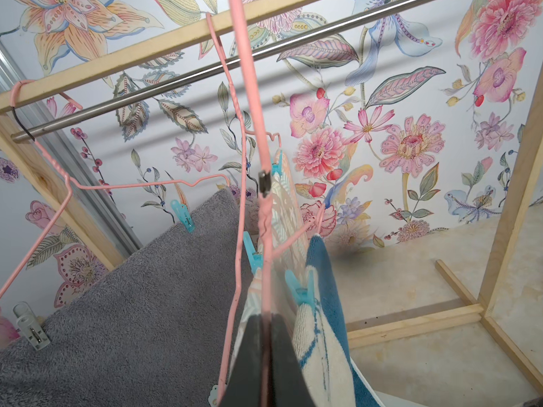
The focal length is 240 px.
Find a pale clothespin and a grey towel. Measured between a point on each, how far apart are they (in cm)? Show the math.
Pale clothespin: at (30, 326), depth: about 26.0 cm
Grey towel: at (115, 319), depth: about 34.0 cm
Difference across the image: about 5.2 cm
Depth difference = 34.0 - 26.0 = 8.0 cm
Total distance = sqrt(difference across the image^2 + depth difference^2) = sqrt(5.2^2 + 8.0^2) = 9.5 cm
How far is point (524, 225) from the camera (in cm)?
63.1
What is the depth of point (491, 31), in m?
0.455
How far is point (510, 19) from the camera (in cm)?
44.8
